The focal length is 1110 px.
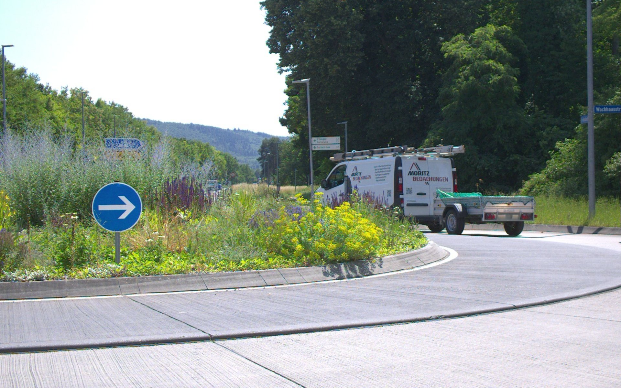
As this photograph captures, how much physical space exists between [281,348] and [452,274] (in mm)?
5703

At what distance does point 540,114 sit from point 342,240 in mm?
50476

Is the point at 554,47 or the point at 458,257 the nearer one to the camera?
the point at 458,257

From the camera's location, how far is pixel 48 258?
13166 mm

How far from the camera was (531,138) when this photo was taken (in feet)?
170

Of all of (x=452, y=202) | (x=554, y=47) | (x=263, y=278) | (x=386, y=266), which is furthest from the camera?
(x=554, y=47)

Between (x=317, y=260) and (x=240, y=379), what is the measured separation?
19.8 feet

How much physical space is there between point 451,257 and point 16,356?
9.12 m

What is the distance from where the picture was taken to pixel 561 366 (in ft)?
27.4

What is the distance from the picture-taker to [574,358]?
8.61 meters

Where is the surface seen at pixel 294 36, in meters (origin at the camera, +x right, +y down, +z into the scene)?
(-0.78, -8.35, 60.43)

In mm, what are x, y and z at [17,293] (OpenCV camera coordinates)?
(-3051, 1077, 11640)

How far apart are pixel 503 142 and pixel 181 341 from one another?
145 ft

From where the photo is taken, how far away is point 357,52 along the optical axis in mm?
57273

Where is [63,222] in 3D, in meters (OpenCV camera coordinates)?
(-3.45, 0.45, 15.59)

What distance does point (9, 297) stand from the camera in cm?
1157

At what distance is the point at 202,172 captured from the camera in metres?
20.6

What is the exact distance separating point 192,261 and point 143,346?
4.65m

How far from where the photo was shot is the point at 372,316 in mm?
10505

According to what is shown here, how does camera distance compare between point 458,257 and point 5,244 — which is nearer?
point 5,244

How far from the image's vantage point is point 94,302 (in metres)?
11.6

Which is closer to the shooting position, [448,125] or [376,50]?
[448,125]

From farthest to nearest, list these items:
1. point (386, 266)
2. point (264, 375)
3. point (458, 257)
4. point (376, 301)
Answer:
point (458, 257), point (386, 266), point (376, 301), point (264, 375)
